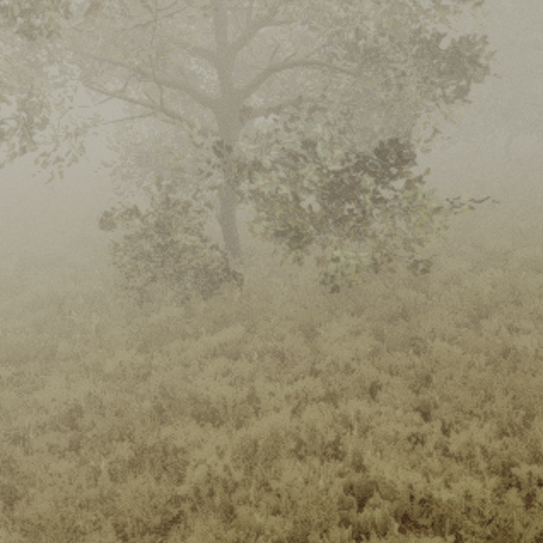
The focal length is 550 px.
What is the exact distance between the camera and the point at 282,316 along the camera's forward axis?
1099 centimetres

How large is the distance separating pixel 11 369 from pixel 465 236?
11.2 meters

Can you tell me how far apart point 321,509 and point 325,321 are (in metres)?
4.85

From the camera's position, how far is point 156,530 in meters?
5.97

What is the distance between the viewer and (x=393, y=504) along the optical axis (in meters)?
5.62

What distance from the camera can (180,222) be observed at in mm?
11891

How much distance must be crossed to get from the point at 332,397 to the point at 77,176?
32130 millimetres

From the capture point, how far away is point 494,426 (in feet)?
20.0

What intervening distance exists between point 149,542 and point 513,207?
55.5 ft

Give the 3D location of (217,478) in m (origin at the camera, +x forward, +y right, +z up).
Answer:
(6.18, -0.53, -2.25)

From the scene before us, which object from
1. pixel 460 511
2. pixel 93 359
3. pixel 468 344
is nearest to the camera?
pixel 460 511

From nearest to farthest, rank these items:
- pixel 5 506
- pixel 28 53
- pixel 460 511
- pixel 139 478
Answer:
pixel 460 511 < pixel 139 478 < pixel 5 506 < pixel 28 53

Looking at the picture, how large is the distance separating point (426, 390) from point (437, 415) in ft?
1.79

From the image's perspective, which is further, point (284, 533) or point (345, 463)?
point (345, 463)

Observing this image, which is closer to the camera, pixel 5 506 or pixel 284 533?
pixel 284 533

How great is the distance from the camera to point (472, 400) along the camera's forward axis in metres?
6.93

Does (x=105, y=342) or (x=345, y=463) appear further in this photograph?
(x=105, y=342)

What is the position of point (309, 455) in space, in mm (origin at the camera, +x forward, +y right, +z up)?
(6746, 513, -2240)

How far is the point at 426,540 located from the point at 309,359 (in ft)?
14.3

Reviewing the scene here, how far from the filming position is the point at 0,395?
858 centimetres

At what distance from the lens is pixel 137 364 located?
9334mm

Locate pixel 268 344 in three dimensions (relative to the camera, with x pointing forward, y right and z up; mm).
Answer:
(9790, 23, -1274)

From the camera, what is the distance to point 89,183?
34.4m
